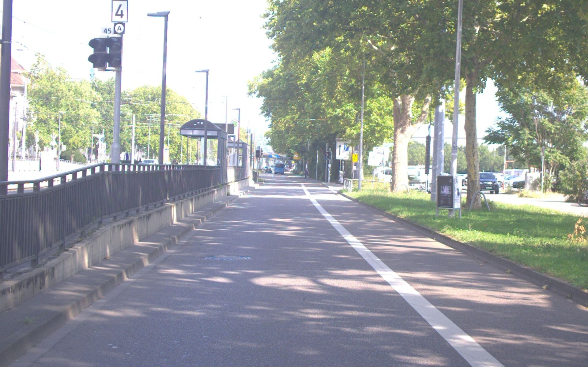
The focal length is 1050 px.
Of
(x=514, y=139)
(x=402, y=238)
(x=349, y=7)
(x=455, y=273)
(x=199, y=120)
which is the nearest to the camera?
(x=455, y=273)

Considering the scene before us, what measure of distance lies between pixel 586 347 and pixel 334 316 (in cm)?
267

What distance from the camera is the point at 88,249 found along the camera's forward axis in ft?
43.7

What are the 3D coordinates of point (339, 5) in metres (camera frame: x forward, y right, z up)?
(34.40, 1.56, 5.67)

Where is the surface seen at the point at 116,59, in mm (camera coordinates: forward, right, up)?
(18607, -3119, 2122)

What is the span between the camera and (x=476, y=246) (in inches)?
763

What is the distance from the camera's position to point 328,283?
13.7m

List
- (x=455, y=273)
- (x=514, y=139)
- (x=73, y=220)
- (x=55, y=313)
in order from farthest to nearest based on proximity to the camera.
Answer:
(x=514, y=139) > (x=455, y=273) > (x=73, y=220) > (x=55, y=313)

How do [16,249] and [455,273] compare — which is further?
[455,273]

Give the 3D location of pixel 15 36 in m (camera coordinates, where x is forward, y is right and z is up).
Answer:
(10.67, -2.81, 1.45)

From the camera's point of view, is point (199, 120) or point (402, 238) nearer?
point (402, 238)

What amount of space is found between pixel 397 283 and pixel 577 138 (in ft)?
214

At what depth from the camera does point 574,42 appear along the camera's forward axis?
36985mm

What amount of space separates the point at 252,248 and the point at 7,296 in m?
10.2

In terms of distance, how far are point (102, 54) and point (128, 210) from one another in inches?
115

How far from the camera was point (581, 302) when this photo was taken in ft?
39.8

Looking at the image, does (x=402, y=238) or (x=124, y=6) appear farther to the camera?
(x=402, y=238)

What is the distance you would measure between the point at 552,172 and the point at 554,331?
7048 centimetres

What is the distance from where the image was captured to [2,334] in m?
8.55

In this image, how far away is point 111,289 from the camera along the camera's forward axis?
12.3 meters

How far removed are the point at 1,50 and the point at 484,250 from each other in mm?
10432

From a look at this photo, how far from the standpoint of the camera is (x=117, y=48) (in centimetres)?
1867

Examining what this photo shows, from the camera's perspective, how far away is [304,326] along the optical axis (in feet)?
33.0
